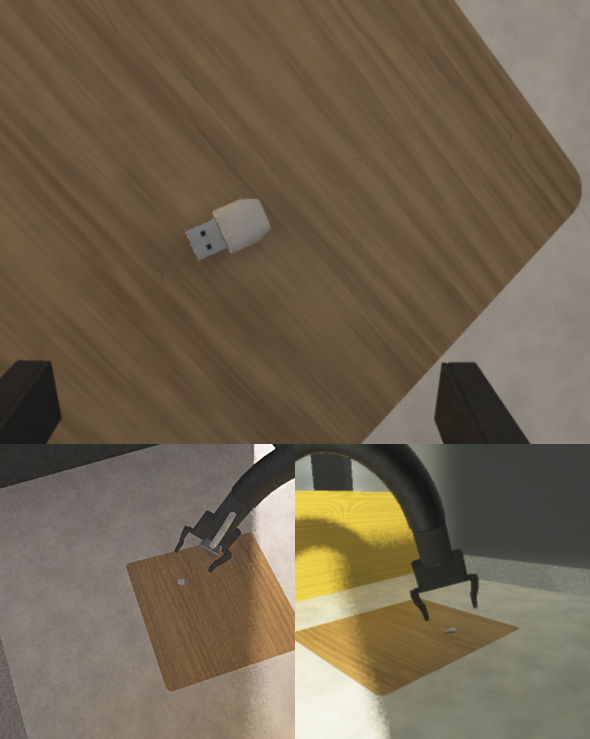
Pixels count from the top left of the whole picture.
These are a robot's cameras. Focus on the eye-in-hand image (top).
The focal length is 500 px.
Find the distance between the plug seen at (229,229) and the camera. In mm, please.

around 183 mm

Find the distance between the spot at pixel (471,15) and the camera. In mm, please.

around 220 mm

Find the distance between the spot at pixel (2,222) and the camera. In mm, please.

around 172 mm

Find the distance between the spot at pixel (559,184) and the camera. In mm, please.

around 231 mm

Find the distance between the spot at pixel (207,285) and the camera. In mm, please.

around 190 mm

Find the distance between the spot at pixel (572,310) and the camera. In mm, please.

around 232 mm

